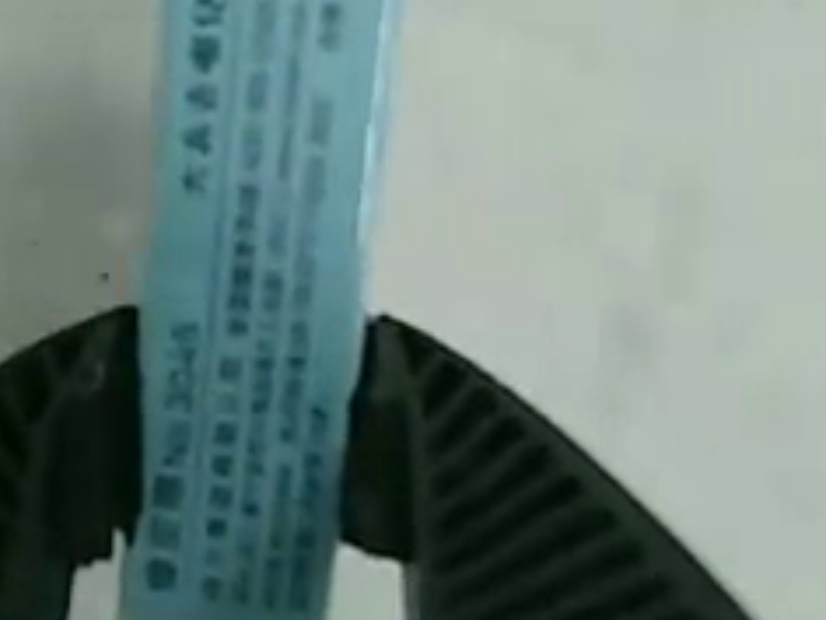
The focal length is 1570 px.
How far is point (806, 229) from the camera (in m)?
0.14
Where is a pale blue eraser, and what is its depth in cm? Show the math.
Pixel: (267, 117)
Endpoints: (146, 319), (362, 340)
Apparent span = √((362 - 146)² + (340 - 319)²) = 217 px
Actual span ≈ 1.7 cm
Depth = focal length · actual span / apparent span = 1570 · 1.7 / 217 = 12.3 cm
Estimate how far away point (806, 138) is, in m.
0.14
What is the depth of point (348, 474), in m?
0.12
